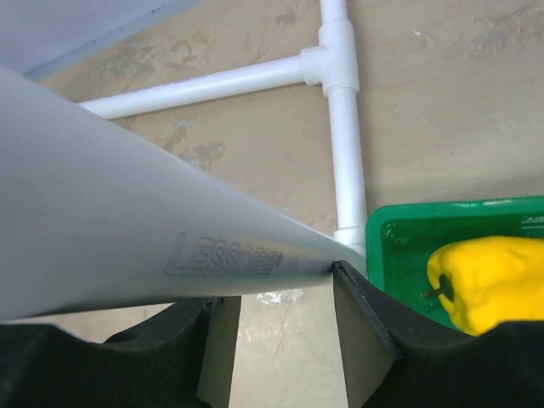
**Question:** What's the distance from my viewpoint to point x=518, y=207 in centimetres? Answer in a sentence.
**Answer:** Point x=518, y=207 sits about 23 centimetres away.

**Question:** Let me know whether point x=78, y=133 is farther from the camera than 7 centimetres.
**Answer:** no

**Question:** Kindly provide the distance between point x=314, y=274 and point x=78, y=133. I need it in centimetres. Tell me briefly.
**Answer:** roughly 10 centimetres

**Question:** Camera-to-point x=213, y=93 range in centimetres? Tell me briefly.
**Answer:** 39 centimetres, roughly.

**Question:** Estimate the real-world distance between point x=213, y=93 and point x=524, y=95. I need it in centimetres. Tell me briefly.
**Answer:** Looks like 29 centimetres.

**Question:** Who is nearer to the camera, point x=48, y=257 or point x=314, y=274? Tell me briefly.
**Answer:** point x=48, y=257

